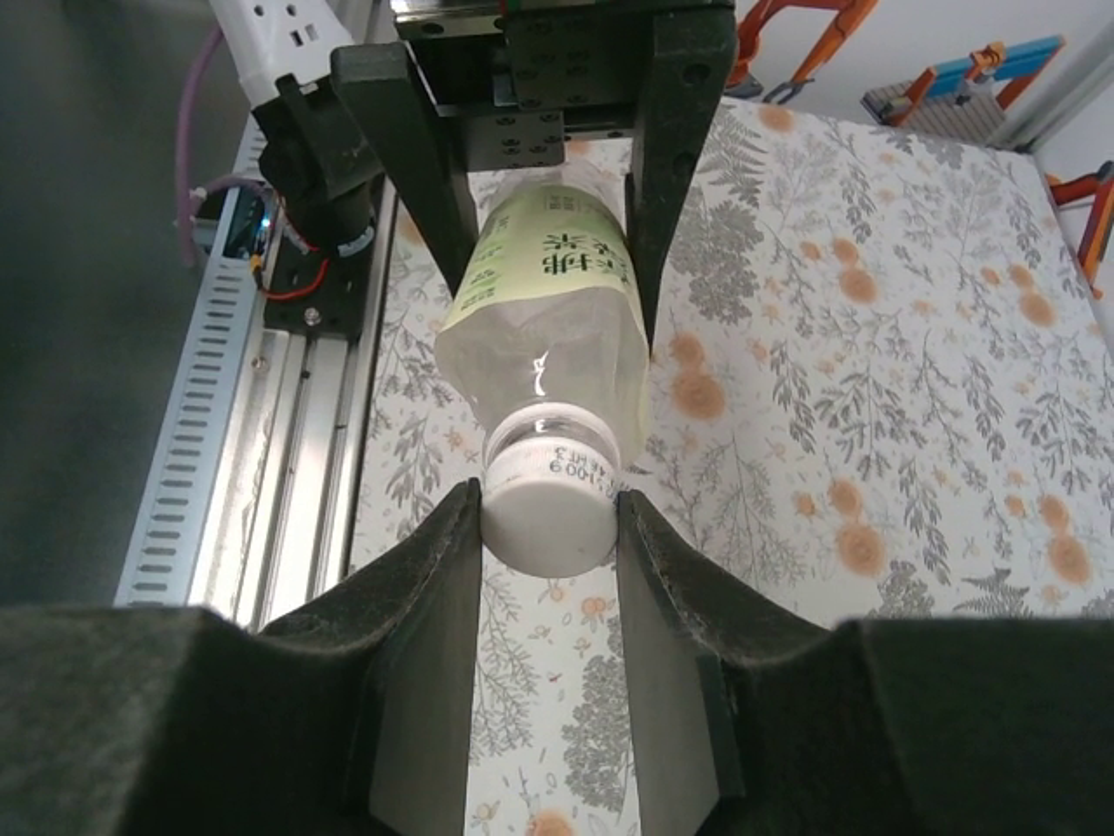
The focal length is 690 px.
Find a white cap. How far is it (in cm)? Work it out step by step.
Position in the image: (550, 486)
Endpoints: (485, 489), (617, 492)
Apparent size = sqrt((617 - 485)**2 + (492 - 489)**2) = 132 px
Actual size ~ 2.7 cm
Distance = focal length * actual size / apparent size = 690 * 2.7 / 132 = 14.1 cm
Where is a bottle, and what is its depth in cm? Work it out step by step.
Position in the image: (540, 347)
Endpoints: (462, 395), (647, 350)
Apparent size = sqrt((647 - 462)**2 + (395 - 350)**2) = 190 px
Actual size ~ 4.9 cm
Distance = focal length * actual size / apparent size = 690 * 4.9 / 190 = 17.8 cm
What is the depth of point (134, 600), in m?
0.412
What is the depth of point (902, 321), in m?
0.641
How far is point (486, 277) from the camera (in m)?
0.184
